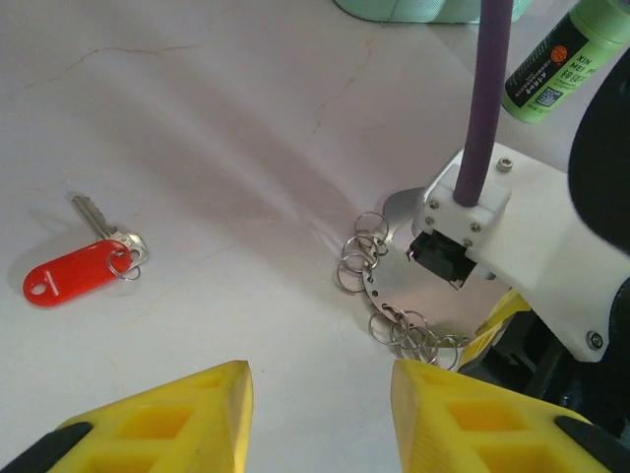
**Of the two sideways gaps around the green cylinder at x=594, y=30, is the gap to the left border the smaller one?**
no

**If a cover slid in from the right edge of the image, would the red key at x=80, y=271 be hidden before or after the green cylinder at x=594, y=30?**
after

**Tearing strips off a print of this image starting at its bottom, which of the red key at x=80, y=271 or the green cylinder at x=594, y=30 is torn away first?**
the red key

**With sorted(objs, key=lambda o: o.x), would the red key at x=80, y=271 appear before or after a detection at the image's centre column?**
before

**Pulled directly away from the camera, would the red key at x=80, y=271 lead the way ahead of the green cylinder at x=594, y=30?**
no

